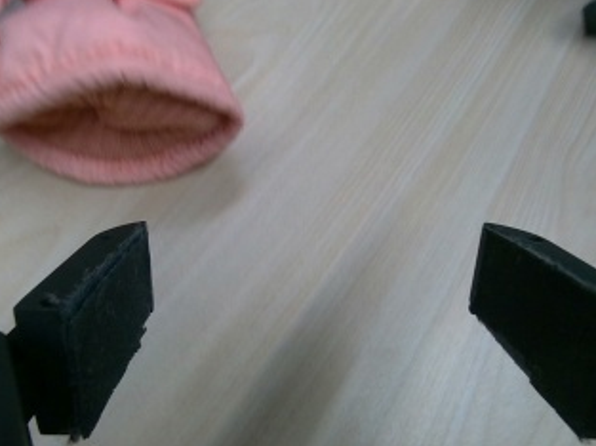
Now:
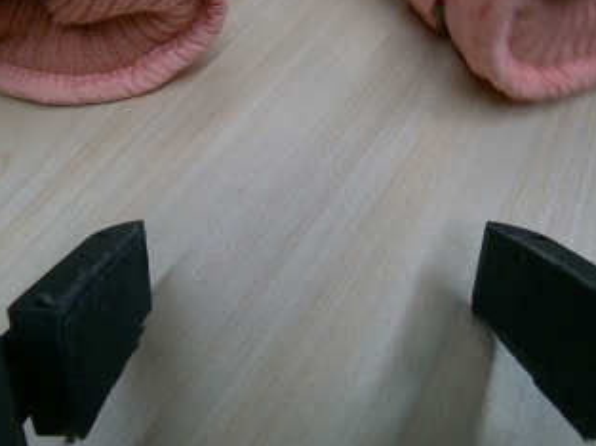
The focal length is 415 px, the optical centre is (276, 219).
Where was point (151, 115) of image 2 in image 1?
[174, 197]
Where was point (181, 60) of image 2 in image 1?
[200, 155]
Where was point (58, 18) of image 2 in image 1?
[105, 121]
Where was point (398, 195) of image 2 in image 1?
[369, 279]
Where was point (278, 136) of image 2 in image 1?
[278, 222]
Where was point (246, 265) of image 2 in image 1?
[249, 334]
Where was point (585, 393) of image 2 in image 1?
on the gripper
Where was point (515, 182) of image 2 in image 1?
[459, 272]
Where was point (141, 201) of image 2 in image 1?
[168, 275]
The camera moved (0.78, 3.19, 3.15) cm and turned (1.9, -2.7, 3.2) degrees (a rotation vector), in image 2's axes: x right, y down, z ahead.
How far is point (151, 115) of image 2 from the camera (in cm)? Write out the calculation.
In image 1: (174, 197)
Lens distortion: small
Corrected for the turn = (174, 197) rotated by (-1.9, 2.7, -3.2) degrees = (194, 216)
Disparity in y = 216 - 115 = 101 px
Pixels from centre = 216 - 219 = -3 px
Depth = (focal length · move down - pixels from centre · move ahead) / disparity = (415 · 3.19 - (-3) · 3.15) / 101 = (1323.85 - (-9.45)) / 101 = 1333.3 / 101 = 13.2 cm
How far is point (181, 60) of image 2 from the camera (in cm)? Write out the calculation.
In image 1: (200, 155)
Lens distortion: small
Corrected for the turn = (200, 155) rotated by (-1.9, 2.7, -3.2) degrees = (217, 173)
Disparity in y = 173 - 60 = 113 px
Pixels from centre = 173 - 219 = -46 px
Depth = (focal length · move down - pixels from centre · move ahead) / disparity = (415 · 3.19 - (-46) · 3.15) / 113 = (1323.85 - (-144.9)) / 113 = 1468.75 / 113 = 13.0 cm
